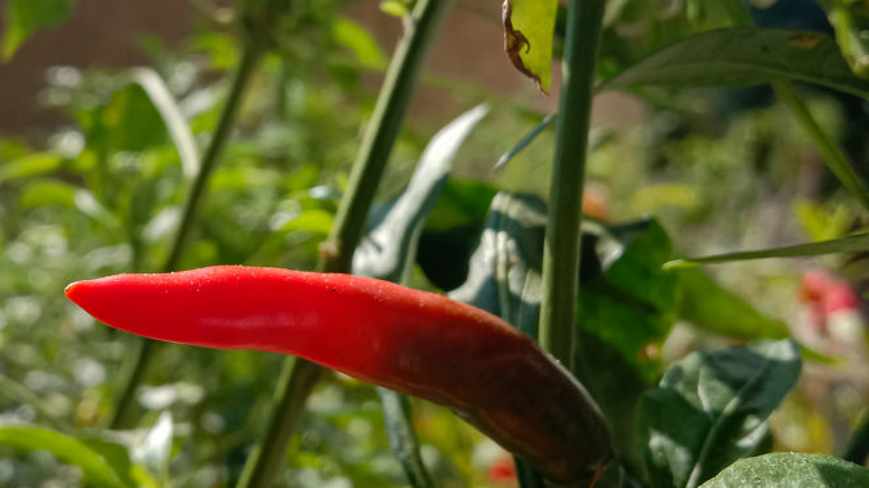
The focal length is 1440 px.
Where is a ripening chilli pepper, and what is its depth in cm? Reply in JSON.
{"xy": [376, 347], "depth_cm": 20.5}
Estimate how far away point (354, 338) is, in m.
0.205
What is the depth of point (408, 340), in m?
0.205
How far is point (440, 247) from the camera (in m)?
0.288
